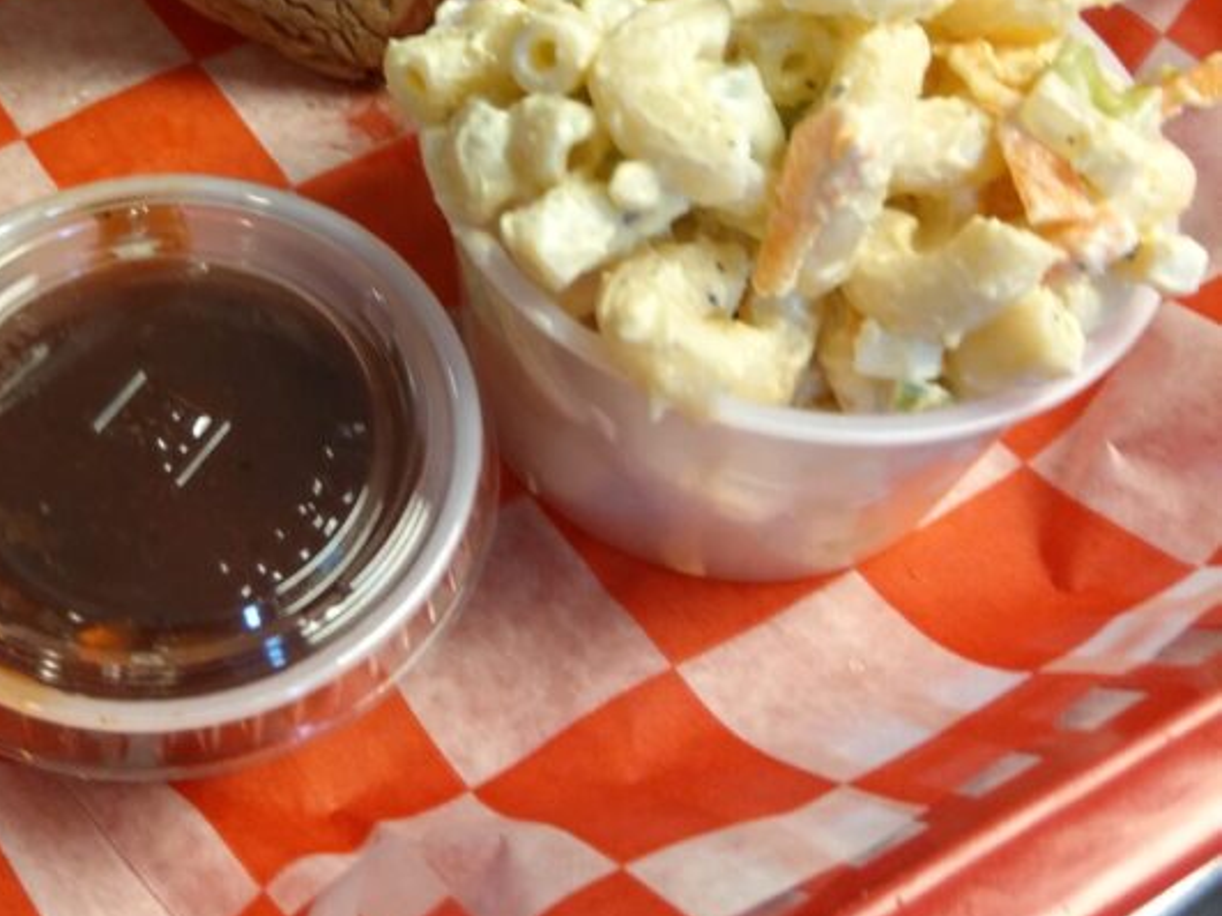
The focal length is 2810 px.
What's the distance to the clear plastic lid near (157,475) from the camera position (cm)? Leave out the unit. 28.3
